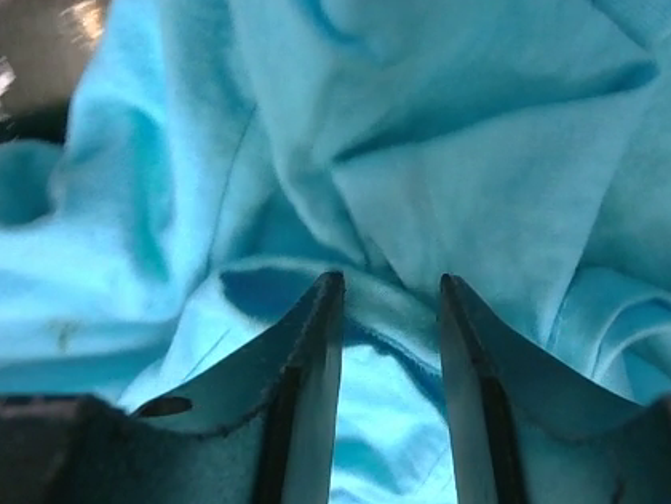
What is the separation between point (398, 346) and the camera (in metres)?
0.156

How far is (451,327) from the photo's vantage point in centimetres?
12.3

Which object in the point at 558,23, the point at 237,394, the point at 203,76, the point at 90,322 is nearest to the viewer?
the point at 237,394

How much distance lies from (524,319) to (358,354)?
0.042 m

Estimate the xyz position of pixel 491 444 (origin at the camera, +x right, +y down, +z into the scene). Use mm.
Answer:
(19, 23, 76)

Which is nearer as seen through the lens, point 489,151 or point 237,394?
point 237,394

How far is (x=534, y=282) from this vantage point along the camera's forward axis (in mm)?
142

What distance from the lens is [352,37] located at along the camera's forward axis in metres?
0.113

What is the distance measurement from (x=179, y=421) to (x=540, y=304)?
9.8 centimetres

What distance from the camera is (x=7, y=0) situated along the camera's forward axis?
14.3cm

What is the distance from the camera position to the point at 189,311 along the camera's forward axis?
16.1 cm

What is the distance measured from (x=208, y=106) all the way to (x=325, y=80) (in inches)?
1.28

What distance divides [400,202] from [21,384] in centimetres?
15.0

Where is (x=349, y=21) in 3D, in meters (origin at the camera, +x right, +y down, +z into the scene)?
(0.002, -0.042, 0.111)

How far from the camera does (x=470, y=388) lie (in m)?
0.095

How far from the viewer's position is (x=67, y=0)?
140mm

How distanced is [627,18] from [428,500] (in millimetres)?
148

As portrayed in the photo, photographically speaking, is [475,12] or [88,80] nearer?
[475,12]

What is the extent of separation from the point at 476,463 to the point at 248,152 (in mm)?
86

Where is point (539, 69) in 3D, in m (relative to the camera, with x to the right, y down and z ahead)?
(0.040, -0.036, 0.117)

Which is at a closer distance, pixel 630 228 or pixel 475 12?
pixel 475 12

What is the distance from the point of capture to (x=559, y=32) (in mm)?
112

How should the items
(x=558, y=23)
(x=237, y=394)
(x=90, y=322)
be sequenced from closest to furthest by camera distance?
(x=237, y=394) < (x=558, y=23) < (x=90, y=322)
